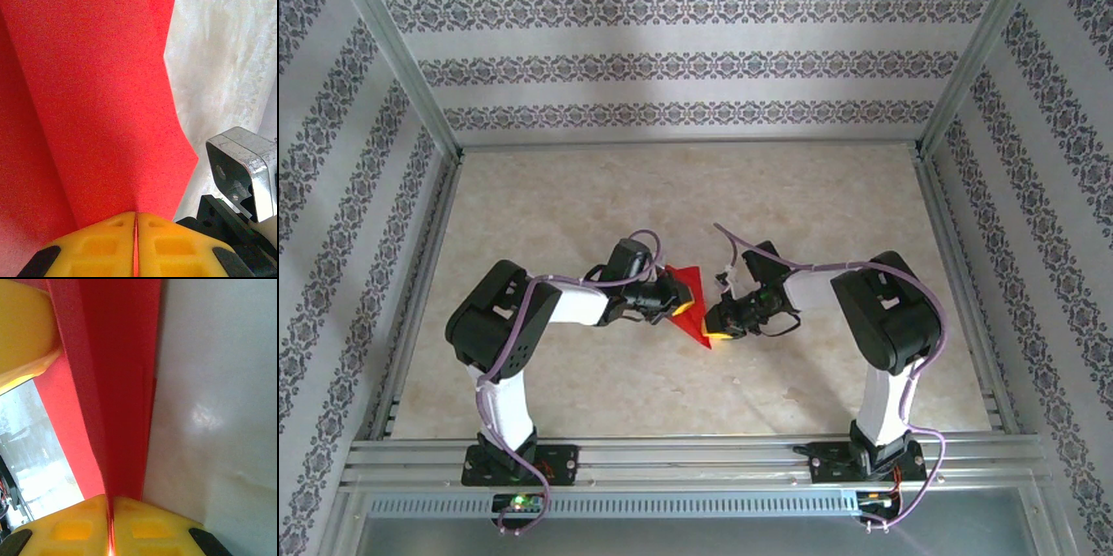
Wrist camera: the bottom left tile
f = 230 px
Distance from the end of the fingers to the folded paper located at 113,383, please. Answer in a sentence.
The folded paper located at 113,383 sits 54 millimetres from the gripper's fingertips.

